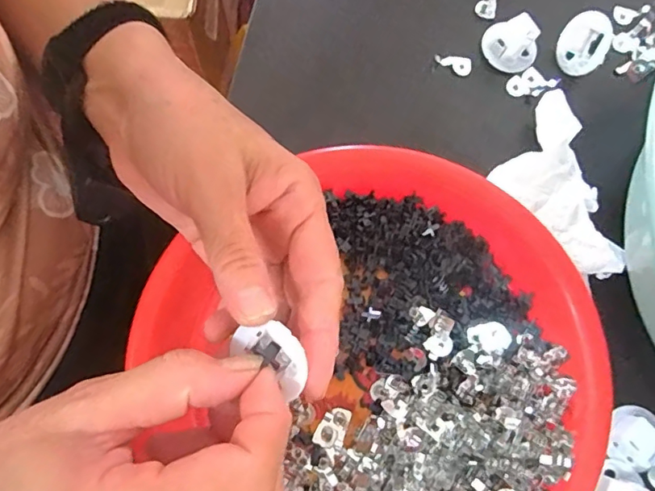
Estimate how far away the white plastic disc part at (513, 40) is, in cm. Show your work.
Edges: (510, 18), (510, 76)
True size ≈ 3.4 cm
Apparent size = 76 − 18 = 58 px
Focal length ≈ 510 px
Distance = focal length × true size / apparent size = 510 × 3.4 / 58 = 29.9 cm
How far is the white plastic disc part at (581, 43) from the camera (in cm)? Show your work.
Edges: (584, 11), (584, 76)
True size ≈ 3.8 cm
Apparent size = 76 − 11 = 65 px
Distance = focal length × true size / apparent size = 510 × 3.8 / 65 = 29.8 cm
